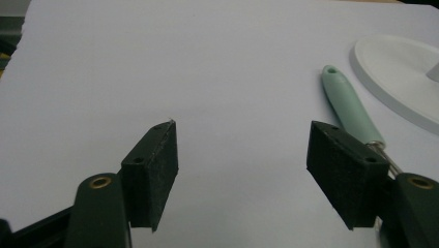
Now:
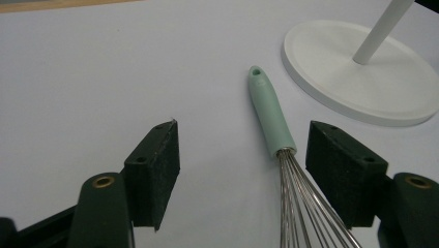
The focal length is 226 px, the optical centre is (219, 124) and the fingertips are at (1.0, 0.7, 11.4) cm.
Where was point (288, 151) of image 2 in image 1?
[375, 145]
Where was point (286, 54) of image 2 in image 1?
[358, 60]
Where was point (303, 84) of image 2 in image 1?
[377, 90]
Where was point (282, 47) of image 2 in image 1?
[351, 54]
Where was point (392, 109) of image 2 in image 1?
out of view
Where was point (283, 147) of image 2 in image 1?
[370, 141]
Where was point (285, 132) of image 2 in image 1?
[371, 127]
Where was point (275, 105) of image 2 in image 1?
[357, 102]
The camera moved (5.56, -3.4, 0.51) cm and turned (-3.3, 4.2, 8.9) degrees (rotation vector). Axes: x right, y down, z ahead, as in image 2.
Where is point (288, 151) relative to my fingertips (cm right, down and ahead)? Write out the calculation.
Match in image 1: (375, 145)
Lens distortion: small
With the camera's turn undone = (375, 145) rotated by (3.3, -4.2, -8.9) degrees = (352, 109)
Parallax in x = 352 - 288 = 64 px
Pixels from centre = 352 - 219 = 133 px
Depth = (focal length × move right - pixels from centre × move ahead) / parallax = (226 × 5.56 - 133 × 0.51) / 64 = (1256.56 - 67.83) / 64 = 1188.73 / 64 = 18.6 cm
Right of the camera = (x - centre x) × depth / focal length = (288 - 219) × 18.6 / 226 = 5.7 cm
Down from the camera = (y - centre y) × depth / focal length = (151 - 124) × 18.6 / 226 = 2.2 cm
From the fingertips = (right, down, depth) - fingertips = (5.7, 2.2, 18.6) - (1.0, 0.7, 11.4) = (4.7, 1.5, 7.2) cm
Would the fingertips close on that exact spot? no
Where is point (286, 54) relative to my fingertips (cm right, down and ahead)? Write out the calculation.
Match in image 1: (358, 60)
Lens distortion: small
With the camera's turn undone = (358, 60) rotated by (3.3, -4.2, -8.9) degrees = (327, 29)
Parallax in x = 327 - 286 = 41 px
Pixels from centre = 327 - 219 = 108 px
Depth = (focal length × move right - pixels from centre × move ahead) / parallax = (226 × 5.56 - 108 × 0.51) / 41 = (1256.56 - 55.08) / 41 = 1201.48 / 41 = 29.3 cm
Right of the camera = (x - centre x) × depth / focal length = (286 - 219) × 29.3 / 226 = 8.7 cm
Down from the camera = (y - centre y) × depth / focal length = (54 - 124) × 29.3 / 226 = -9.1 cm
From the fingertips = (right, down, depth) - fingertips = (8.7, -9.1, 29.3) - (1.0, 0.7, 11.4) = (7.7, -9.8, 17.9) cm
Would the fingertips close on that exact spot? no
